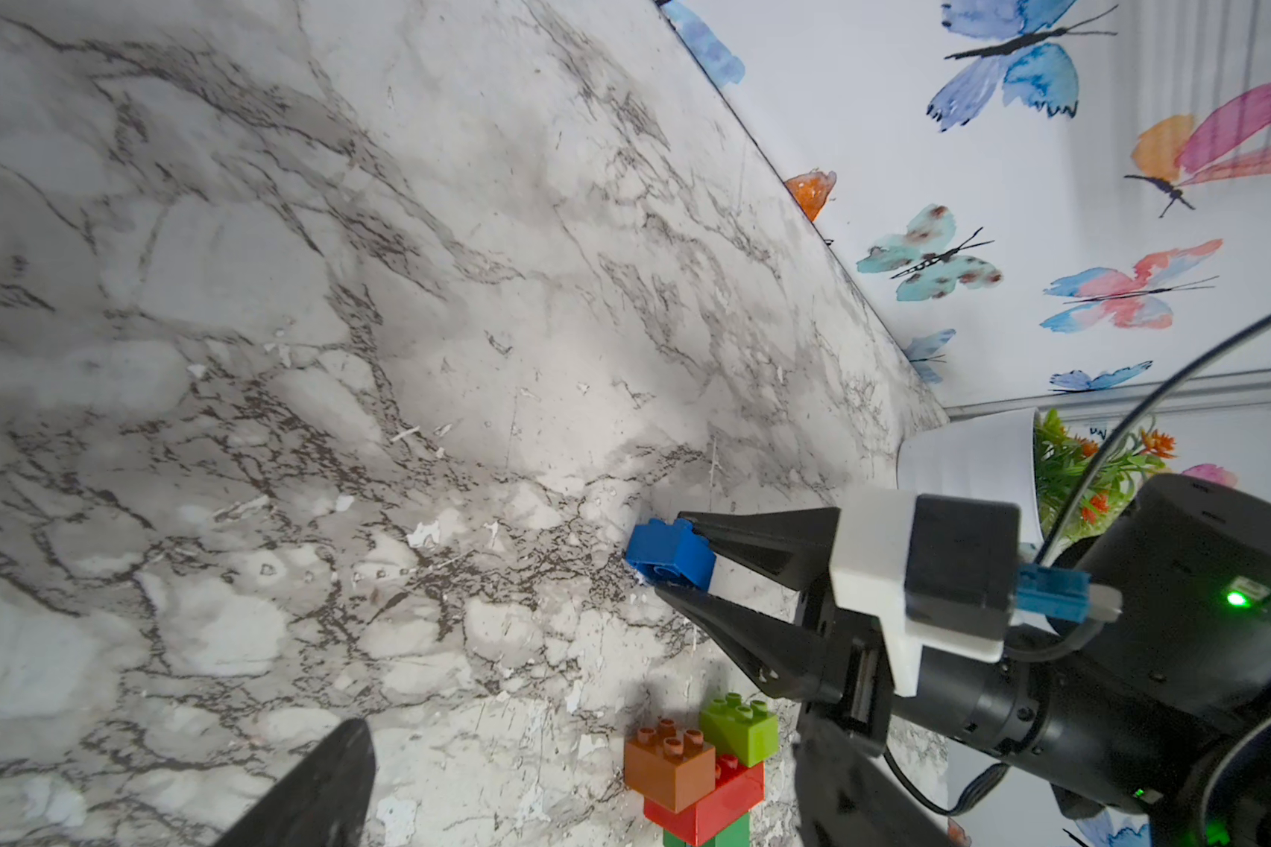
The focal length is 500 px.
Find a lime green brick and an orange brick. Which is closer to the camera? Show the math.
Lime green brick: pixel (742, 728), depth ≈ 26.7 cm
Orange brick: pixel (667, 755), depth ≈ 23.4 cm
Compare the depths: 23.4 < 26.7
Closer: orange brick
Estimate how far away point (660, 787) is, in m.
0.231
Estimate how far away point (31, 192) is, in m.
0.125
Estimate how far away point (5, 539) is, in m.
0.119
